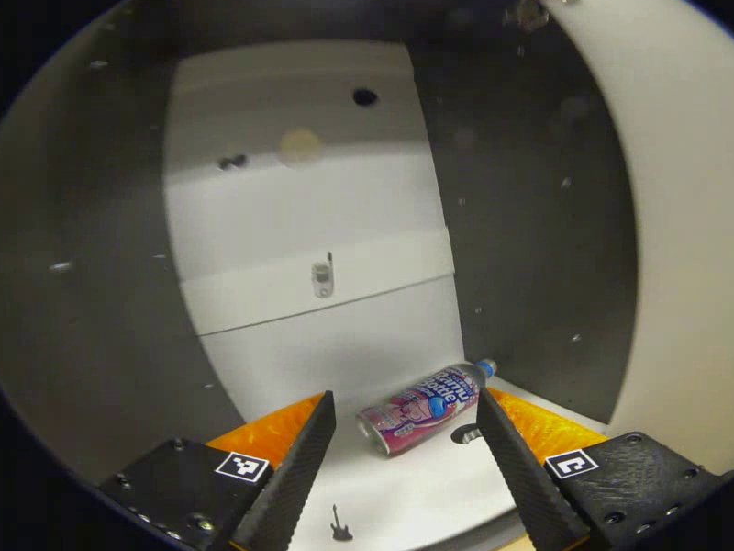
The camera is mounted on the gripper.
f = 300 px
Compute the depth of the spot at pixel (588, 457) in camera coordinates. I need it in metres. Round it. 0.05m.
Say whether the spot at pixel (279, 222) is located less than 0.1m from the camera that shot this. Nope.
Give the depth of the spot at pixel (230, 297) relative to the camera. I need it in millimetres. 231mm.
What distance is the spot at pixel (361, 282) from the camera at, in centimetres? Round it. 27cm.
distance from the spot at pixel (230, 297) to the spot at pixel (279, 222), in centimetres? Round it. 8cm.
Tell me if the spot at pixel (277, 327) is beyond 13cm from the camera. Yep.
